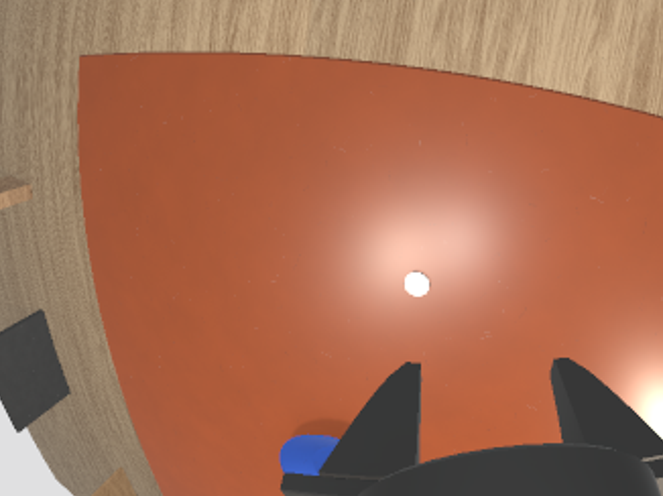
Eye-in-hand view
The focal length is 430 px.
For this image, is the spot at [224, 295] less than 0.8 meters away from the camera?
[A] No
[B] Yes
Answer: B
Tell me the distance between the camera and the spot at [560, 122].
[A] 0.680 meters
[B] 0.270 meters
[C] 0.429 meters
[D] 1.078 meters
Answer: B
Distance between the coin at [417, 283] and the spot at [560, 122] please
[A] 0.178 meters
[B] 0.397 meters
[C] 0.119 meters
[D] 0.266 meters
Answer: A
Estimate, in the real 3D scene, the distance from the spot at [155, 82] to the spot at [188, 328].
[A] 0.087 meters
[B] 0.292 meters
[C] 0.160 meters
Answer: B
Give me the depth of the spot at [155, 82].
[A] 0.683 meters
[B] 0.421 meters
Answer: B
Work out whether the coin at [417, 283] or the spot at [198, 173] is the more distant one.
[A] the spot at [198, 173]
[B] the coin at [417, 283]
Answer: A
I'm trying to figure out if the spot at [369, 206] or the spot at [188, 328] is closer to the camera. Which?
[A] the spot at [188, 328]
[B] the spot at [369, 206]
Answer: B
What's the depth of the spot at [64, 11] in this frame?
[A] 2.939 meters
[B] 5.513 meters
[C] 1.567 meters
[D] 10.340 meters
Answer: C
